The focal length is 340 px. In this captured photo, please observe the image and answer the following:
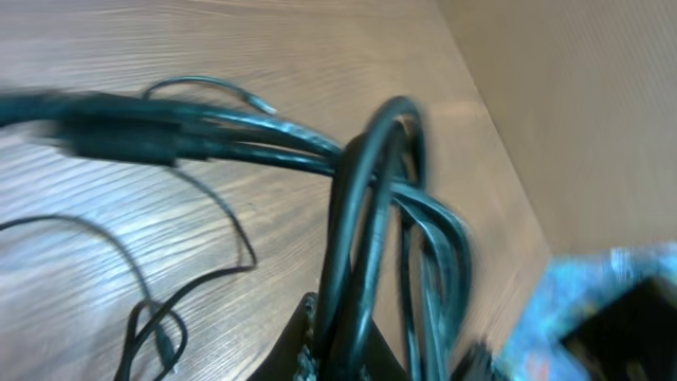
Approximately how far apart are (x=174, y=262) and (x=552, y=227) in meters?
0.819

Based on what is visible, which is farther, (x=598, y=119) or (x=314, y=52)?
(x=598, y=119)

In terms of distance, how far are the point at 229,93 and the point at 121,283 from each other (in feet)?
0.748

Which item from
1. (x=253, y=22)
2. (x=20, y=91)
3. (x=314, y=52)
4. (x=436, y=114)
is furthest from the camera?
(x=436, y=114)

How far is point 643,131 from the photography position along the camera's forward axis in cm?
63.5

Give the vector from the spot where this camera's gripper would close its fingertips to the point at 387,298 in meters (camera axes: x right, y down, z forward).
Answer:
(0.064, 0.109, 0.359)

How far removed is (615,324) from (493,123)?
714 millimetres

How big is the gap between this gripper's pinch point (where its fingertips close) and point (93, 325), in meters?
0.268

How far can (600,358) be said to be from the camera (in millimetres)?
167

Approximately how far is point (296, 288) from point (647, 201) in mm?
718

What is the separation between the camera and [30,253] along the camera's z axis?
25.6 centimetres

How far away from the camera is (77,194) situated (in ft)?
0.933

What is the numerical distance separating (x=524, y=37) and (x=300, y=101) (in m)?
0.541

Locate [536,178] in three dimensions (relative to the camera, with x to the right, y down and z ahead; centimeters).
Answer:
(45.6, -3.0, 79.1)

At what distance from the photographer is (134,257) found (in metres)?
0.297

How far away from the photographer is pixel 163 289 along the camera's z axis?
303 millimetres

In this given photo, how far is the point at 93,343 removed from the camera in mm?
264

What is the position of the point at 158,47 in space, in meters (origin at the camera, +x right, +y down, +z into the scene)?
(-0.193, -0.153, 0.362)

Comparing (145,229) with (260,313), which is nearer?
(145,229)

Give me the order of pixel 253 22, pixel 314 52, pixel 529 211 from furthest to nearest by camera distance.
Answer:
pixel 529 211 → pixel 314 52 → pixel 253 22

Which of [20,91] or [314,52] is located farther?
[314,52]

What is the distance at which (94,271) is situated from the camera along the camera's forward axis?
27.7cm

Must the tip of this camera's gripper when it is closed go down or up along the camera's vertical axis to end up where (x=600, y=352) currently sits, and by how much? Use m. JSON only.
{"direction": "down", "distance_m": 0.046}

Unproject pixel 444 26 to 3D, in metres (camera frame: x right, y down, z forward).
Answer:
(0.244, -0.381, 0.795)

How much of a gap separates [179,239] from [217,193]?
6.1 cm

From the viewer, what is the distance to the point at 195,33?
0.394 metres

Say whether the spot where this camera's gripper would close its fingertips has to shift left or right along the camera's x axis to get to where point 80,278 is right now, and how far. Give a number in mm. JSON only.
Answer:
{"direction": "left", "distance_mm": 205}
